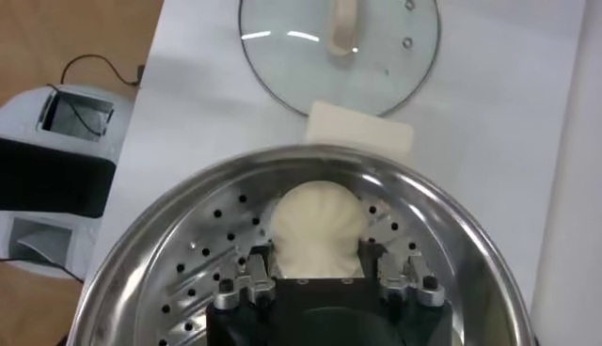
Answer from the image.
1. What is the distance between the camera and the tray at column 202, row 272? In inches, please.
It's 10.4 inches away.
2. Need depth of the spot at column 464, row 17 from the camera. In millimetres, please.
440 millimetres or so.
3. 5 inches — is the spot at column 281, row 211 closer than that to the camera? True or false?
False
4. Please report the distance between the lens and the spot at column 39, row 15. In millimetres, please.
1151 millimetres.
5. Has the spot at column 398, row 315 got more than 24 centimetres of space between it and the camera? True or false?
False
